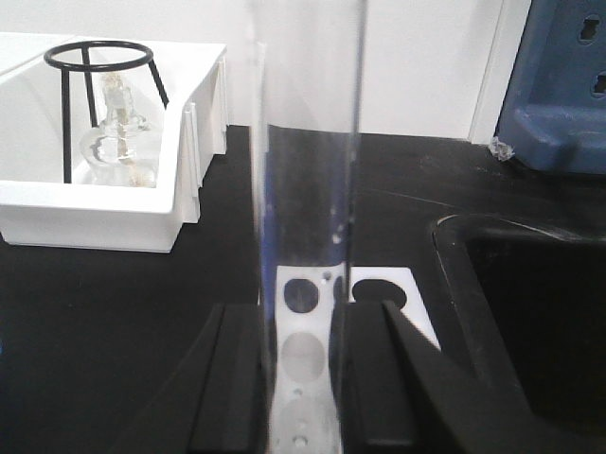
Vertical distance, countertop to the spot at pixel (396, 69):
0.08 m
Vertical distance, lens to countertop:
0.23 m
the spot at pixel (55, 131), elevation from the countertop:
0.05 m
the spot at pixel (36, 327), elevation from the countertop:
0.00 m
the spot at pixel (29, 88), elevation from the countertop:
0.10 m
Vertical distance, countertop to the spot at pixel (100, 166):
0.04 m
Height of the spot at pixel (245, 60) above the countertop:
0.08 m
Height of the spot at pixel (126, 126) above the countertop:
0.07 m
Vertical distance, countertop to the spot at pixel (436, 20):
0.13 m
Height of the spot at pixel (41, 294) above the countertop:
0.00 m
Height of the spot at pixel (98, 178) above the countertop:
0.02 m
